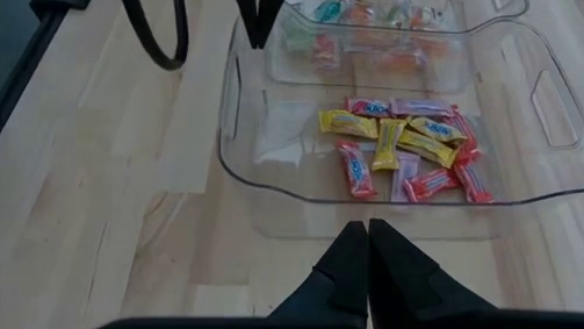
The photo places the spot at pixel <425, 306> at a depth of 5.8 cm.
The camera is separated from the spot at pixel <273, 1> by 26.1 cm.
From the lens, the spot at pixel <552, 18> is about 48.1 cm away.
The range from the camera to the spot at pixel <217, 243> is 31.1 cm.
From the look of it, the spot at pixel <504, 22> is 47.2 cm from the camera.
The photo places the spot at pixel <278, 113> at a depth of 38.4 cm.
The spot at pixel <273, 1> and the spot at pixel <425, 306> are 24.6 cm apart.
